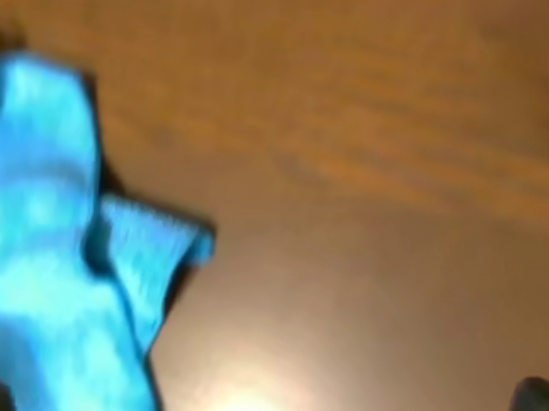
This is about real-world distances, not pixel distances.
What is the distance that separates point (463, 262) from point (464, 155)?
0.05 metres

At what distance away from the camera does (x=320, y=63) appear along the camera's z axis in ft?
1.00

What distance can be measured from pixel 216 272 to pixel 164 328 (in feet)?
0.16

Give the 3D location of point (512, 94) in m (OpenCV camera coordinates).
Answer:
(0.114, -0.053, 0.270)

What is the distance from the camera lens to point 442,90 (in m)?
0.28

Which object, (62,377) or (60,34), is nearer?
(62,377)

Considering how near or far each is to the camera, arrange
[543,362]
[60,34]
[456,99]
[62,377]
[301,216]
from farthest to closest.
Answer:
[60,34], [62,377], [301,216], [456,99], [543,362]

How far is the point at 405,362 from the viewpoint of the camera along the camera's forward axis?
0.895 ft

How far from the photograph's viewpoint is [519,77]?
10.61 inches

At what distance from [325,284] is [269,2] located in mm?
163

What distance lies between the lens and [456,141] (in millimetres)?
276

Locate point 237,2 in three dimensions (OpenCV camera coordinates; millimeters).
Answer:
(-22, -119, 325)

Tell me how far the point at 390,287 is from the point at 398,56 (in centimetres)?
11.9

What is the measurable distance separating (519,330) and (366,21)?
6.84 inches

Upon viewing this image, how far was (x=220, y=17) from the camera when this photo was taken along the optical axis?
327mm

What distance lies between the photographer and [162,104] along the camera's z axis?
1.098ft

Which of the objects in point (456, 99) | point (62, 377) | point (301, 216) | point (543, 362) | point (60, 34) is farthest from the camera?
point (60, 34)

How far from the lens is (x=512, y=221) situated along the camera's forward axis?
0.866 feet

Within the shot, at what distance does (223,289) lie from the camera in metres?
0.31

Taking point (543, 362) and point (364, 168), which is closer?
point (543, 362)

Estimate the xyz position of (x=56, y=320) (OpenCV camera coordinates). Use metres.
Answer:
(-0.132, 0.070, 0.329)

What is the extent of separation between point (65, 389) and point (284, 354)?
0.14 metres
